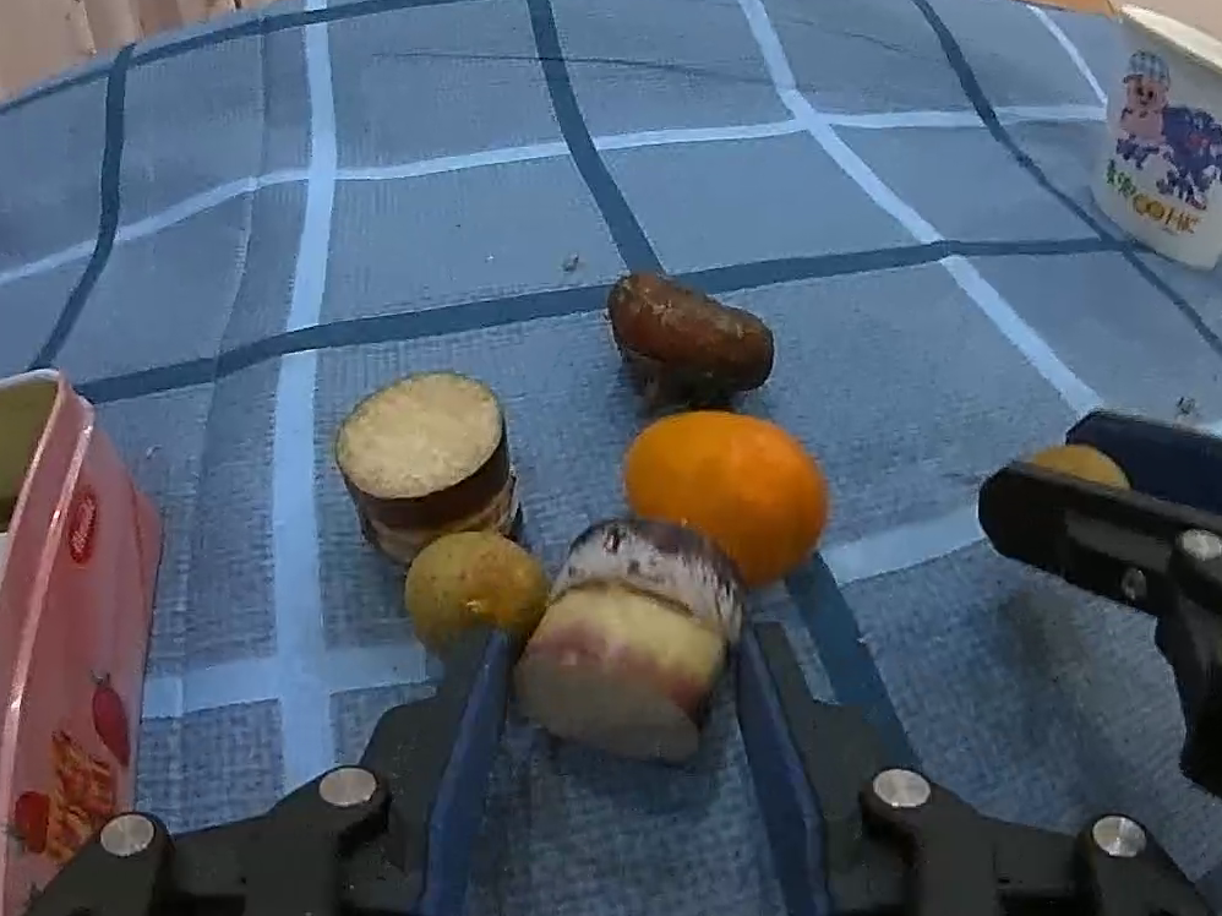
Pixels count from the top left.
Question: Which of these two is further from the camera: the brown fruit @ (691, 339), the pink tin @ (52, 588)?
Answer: The brown fruit

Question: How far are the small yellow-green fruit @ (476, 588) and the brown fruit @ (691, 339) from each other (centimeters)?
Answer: 7.6 cm

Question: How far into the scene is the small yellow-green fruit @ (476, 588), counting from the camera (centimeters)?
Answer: 12.6 cm

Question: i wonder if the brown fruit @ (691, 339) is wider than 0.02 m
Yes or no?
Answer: Yes

